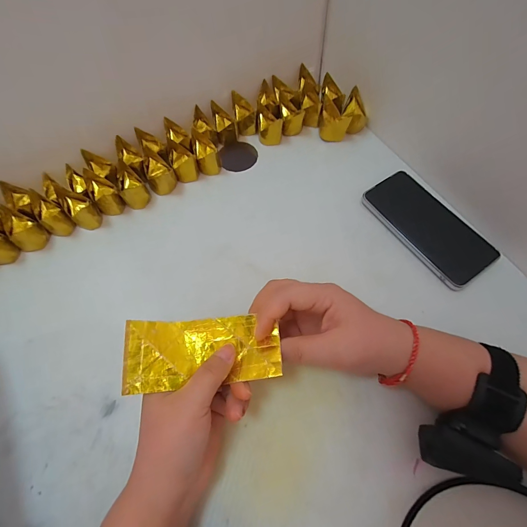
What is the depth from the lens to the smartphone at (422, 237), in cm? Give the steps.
Edges: (380, 181), (478, 274)
Physical span across the line of sight ≈ 16.9 cm
Apparent span = √((478 - 380)² + (274 - 181)²) = 135 px
Focal length ≈ 300 px
Distance from the camera = focal length × physical span / apparent span = 300 × 16.9 / 135 = 37.6 cm
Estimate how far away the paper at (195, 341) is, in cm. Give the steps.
Edges: (122, 357), (281, 351)
Physical span across the line of sight ≈ 13.4 cm
Apparent span = √((281 - 122)² + (357 - 351)²) = 159 px
Distance from the camera = focal length × physical span / apparent span = 300 × 13.4 / 159 = 25.3 cm
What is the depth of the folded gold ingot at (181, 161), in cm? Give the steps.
Edges: (171, 140), (185, 183)
Physical span across the line of sight ≈ 6.3 cm
Apparent span = √((185 - 171)² + (183 - 140)²) = 45 px
Distance from the camera = focal length × physical span / apparent span = 300 × 6.3 / 45 = 42.0 cm
